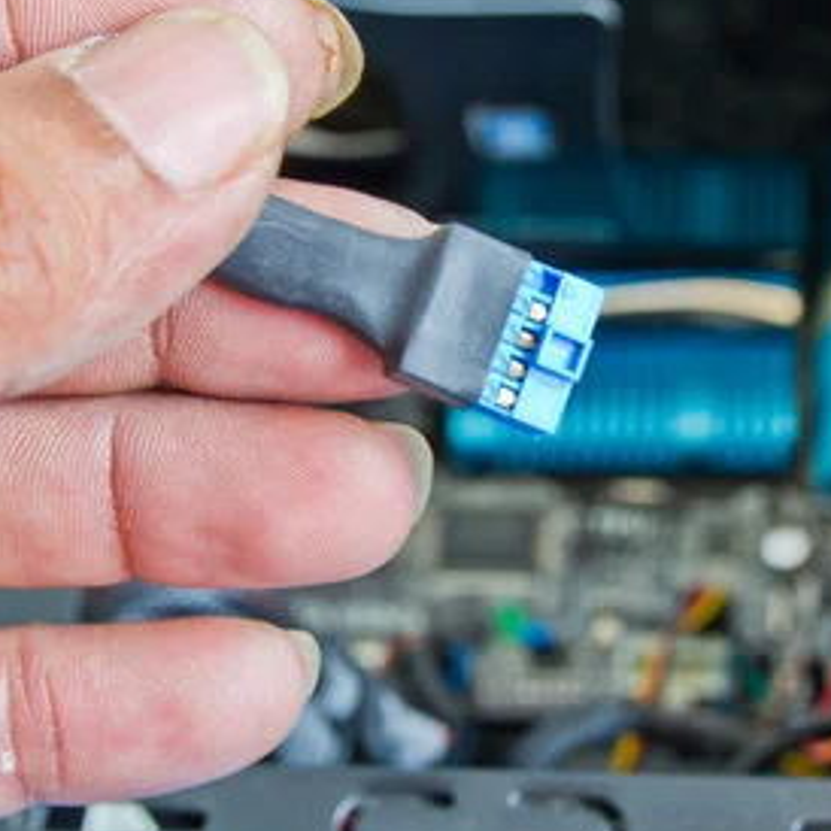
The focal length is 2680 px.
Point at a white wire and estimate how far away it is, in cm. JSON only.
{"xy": [708, 301], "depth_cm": 58.9}
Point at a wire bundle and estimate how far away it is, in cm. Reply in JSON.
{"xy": [662, 662], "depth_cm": 55.0}
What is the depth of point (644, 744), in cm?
52.6
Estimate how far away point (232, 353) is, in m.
0.44
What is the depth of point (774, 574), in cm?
55.9
